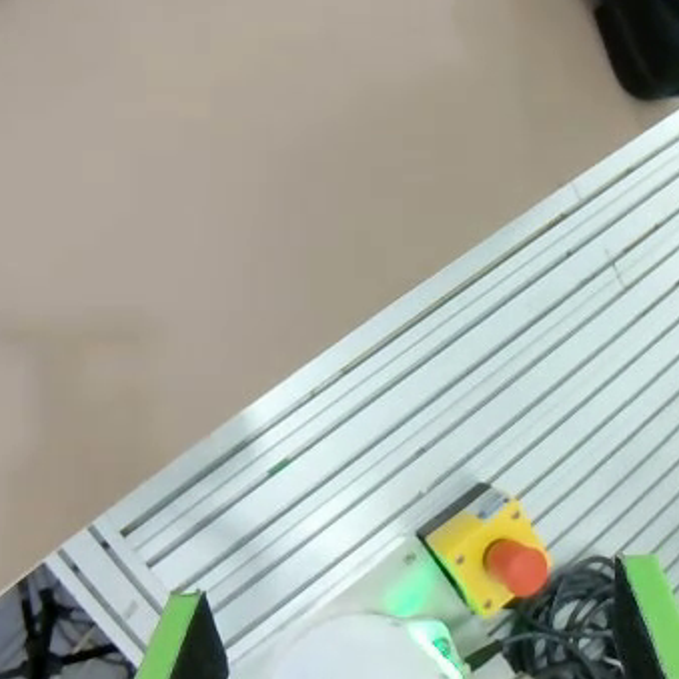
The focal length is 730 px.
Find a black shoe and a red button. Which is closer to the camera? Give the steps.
Black shoe: pixel (675, 29), depth ≈ 38.7 cm
Red button: pixel (511, 563), depth ≈ 52.0 cm
Compare the depths: 38.7 < 52.0
Closer: black shoe
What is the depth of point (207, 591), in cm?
53.1
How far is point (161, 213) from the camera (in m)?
0.361
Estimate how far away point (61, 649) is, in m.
1.097
